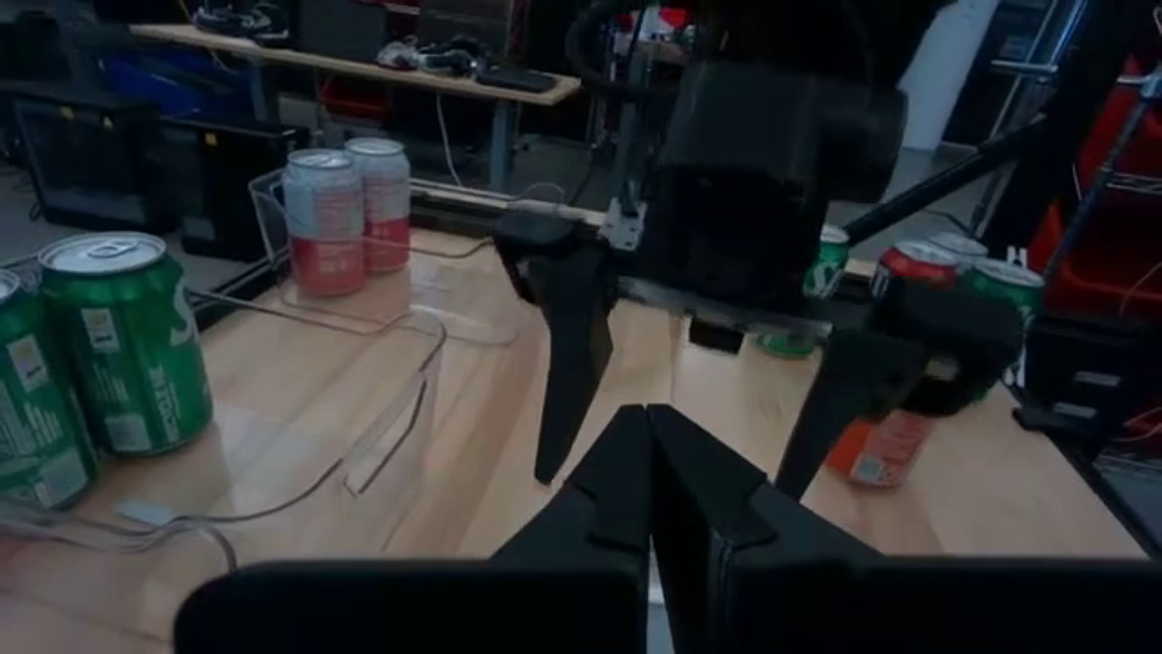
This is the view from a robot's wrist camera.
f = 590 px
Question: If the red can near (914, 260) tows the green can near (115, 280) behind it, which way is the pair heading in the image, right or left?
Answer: right

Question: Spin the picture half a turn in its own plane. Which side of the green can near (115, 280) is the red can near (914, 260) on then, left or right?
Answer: left

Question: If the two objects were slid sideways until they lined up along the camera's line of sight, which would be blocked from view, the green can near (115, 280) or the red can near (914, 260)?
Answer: the red can

